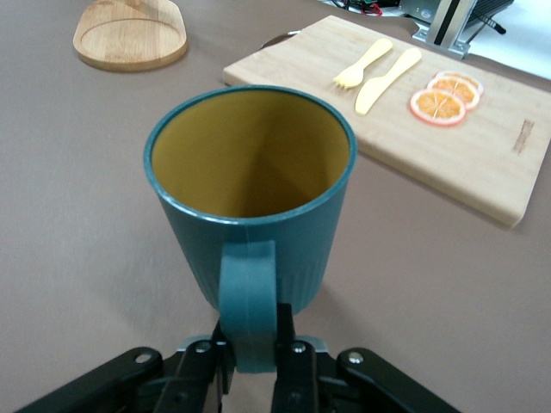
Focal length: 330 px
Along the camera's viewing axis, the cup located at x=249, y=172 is nineteen centimetres out.
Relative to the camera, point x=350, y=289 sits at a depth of twenty-three centimetres.
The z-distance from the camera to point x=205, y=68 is forty-one centimetres.
